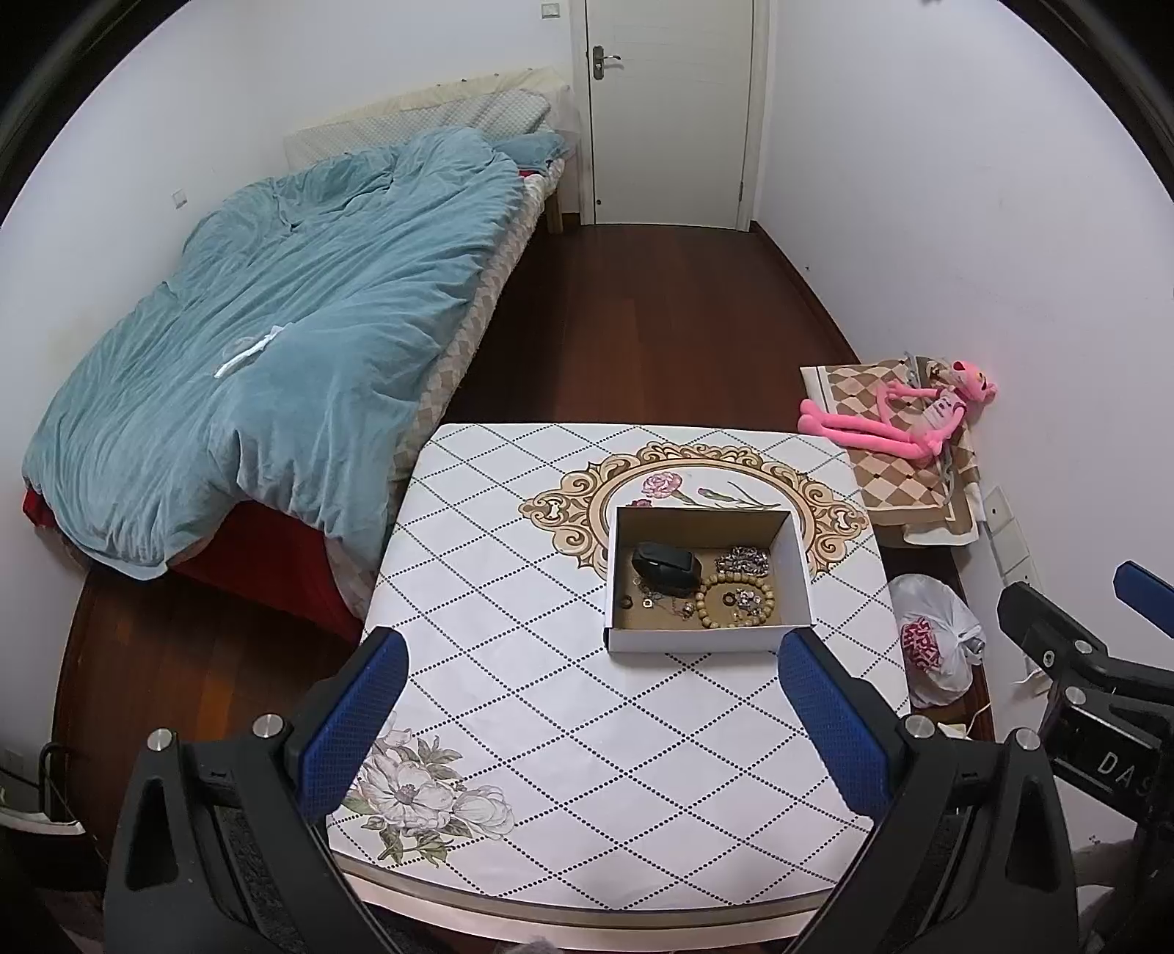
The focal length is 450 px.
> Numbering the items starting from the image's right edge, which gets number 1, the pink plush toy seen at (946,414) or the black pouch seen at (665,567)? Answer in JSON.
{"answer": "the pink plush toy"}
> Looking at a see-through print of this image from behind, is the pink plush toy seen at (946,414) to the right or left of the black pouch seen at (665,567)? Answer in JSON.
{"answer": "left"}
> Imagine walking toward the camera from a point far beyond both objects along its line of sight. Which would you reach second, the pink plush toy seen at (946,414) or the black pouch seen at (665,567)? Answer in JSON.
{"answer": "the black pouch"}
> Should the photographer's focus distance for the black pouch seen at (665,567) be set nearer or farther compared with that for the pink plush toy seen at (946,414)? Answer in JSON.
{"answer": "nearer"}
